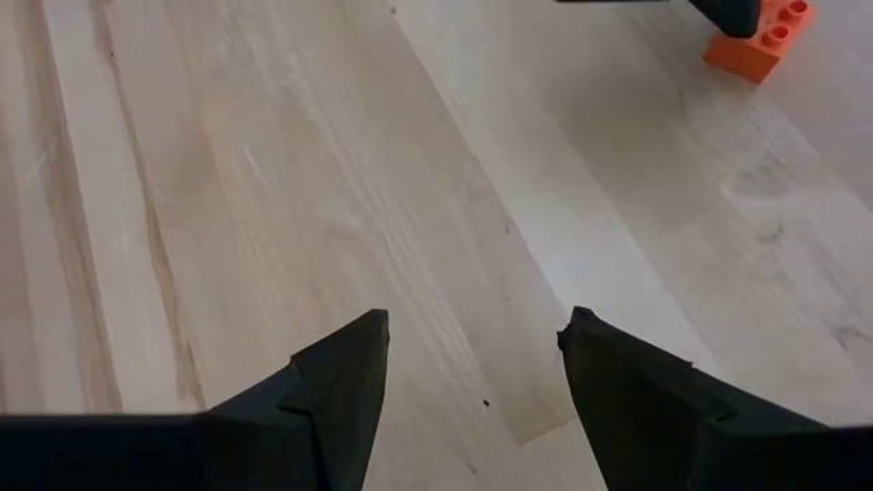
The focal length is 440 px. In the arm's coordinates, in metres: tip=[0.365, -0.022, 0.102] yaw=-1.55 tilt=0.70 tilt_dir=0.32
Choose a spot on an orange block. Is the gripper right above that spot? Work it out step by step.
Orange block: pixel (746, 56)
Going straight down, the gripper lands at: (514, 353)
Gap right in the picture ≈ 0.119 m
Gap up in the picture ≈ 0.139 m
Picture right, in the arm's axes = (cos(yaw), sin(yaw)) = (cos(-1.55), sin(-1.55)) = (0.021, -1.000)
Picture up, in the arm's axes = (-sin(yaw), cos(yaw)) = (1.000, 0.021)
Move = gap right × picture right + gap up × picture up = 0.119 × (0.021, -1.000) + 0.139 × (1.000, 0.021) = (0.141, -0.116) m
Target = tip + move = (0.365, -0.022) + (0.141, -0.116) = (0.506, -0.138) m
Length of the move = √(0.141² + (-0.116)²) = 0.183 m
Lined up (within 0.02 m)? 0.183 ≥ 0.02, so no
